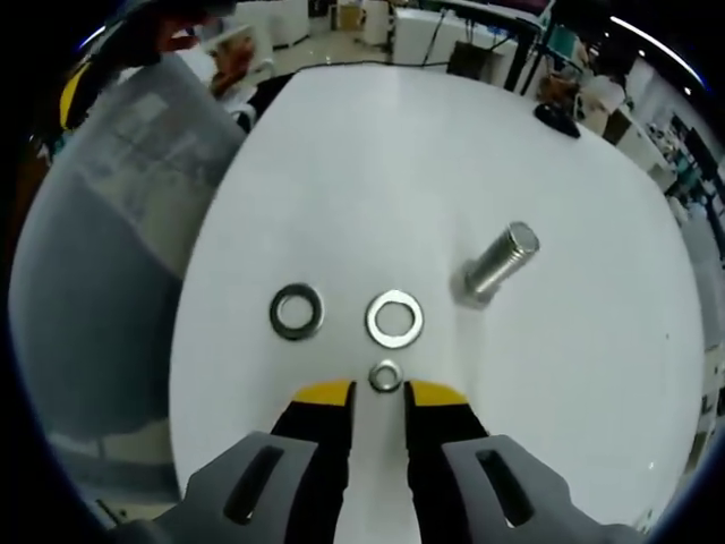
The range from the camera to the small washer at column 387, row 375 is 0.129 meters.
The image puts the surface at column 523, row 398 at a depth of 0.121 meters.
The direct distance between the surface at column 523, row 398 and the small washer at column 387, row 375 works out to 0.095 meters.
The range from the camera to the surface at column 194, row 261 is 0.154 meters.
